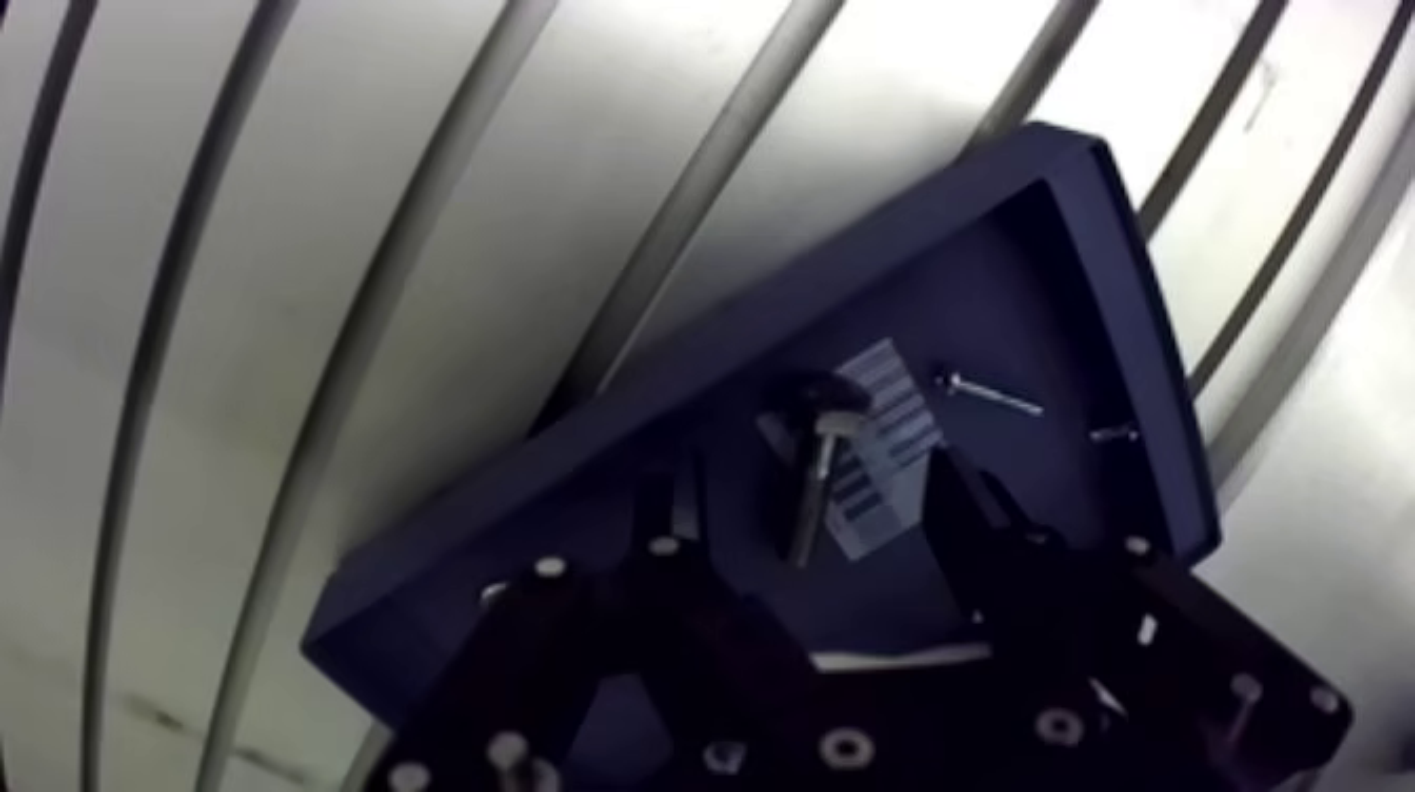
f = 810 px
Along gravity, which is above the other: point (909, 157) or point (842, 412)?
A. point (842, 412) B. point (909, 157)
A.
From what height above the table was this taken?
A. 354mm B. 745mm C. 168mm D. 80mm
C.
